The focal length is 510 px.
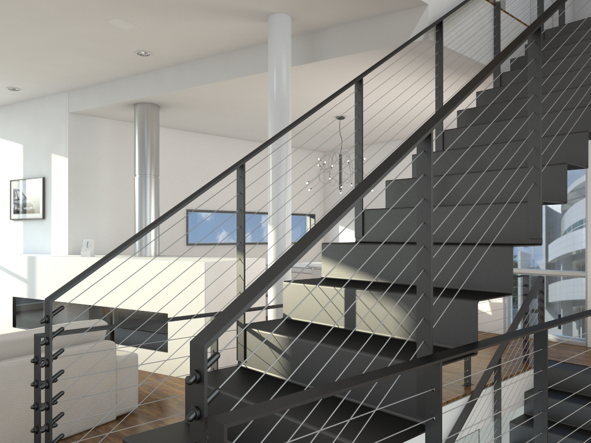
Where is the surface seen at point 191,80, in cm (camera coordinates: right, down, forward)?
(-82, -122, 404)

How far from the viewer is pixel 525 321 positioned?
415 cm

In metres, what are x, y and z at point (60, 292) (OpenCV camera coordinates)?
(-0.73, 0.18, 1.59)

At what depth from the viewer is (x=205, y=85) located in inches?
157

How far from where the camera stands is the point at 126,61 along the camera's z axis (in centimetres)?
404

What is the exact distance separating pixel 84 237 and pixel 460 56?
373 cm

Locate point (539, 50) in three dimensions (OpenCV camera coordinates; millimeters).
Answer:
(915, -692, 1919)

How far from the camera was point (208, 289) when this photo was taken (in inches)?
142

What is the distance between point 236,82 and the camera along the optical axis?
3.91 meters

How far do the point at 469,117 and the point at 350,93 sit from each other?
1.26 m

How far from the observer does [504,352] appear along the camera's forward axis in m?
4.49

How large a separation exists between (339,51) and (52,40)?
2.02 metres

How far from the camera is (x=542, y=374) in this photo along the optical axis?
182 centimetres

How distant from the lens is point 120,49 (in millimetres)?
3769

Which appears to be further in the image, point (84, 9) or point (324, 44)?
point (324, 44)

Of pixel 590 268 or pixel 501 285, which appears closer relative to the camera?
pixel 501 285

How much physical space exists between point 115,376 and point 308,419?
1.74 m

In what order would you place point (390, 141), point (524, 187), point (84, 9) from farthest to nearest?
1. point (390, 141)
2. point (84, 9)
3. point (524, 187)

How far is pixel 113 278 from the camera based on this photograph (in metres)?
4.08

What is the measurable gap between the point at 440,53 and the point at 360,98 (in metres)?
0.84

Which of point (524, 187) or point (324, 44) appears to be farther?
point (324, 44)

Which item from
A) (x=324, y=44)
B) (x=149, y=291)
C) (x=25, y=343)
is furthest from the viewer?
(x=149, y=291)

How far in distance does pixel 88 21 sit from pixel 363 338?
9.07 feet
